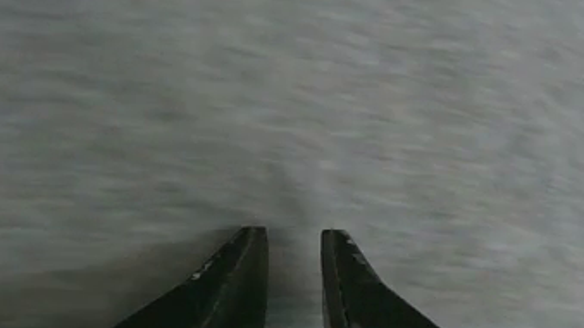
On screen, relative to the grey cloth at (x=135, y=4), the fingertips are lower.
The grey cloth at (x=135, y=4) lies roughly 60 millimetres from the fingertips.
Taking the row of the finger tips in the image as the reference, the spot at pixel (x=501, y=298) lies below it.
